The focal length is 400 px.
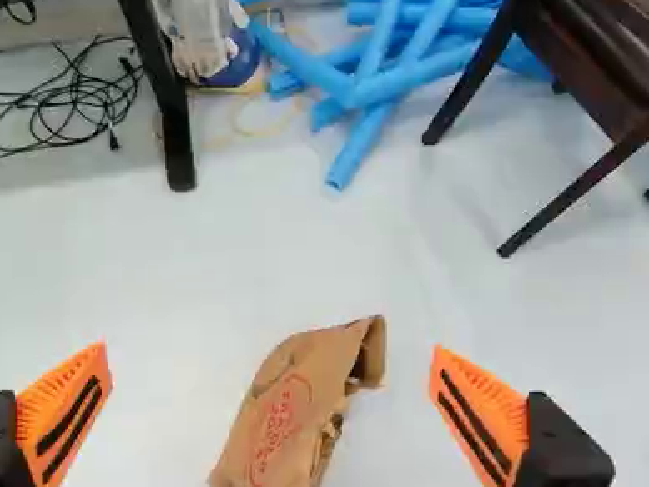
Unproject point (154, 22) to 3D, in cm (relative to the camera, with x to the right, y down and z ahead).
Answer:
(-34.7, -44.9, 80.0)

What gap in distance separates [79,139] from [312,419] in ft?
3.20

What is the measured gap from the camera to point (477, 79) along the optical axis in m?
0.95

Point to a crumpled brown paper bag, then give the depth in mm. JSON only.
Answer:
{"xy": [297, 431], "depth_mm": 535}

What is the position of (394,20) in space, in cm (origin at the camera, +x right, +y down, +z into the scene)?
(17.4, -57.3, 110.3)

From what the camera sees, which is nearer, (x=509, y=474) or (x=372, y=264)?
(x=509, y=474)

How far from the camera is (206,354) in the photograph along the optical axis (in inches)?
32.39

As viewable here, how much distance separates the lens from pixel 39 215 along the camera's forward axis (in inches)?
36.12

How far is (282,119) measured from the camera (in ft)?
3.69

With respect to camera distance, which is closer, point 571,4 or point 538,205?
point 571,4

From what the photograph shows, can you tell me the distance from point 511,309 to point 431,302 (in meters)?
0.18

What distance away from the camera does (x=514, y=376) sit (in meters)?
0.89

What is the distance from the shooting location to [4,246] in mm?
872

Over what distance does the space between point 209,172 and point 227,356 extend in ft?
1.58

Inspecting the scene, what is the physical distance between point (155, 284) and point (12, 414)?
82.2 cm

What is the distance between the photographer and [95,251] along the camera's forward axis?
35.21 inches

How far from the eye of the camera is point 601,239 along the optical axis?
106.3cm

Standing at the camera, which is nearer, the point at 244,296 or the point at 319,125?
the point at 244,296
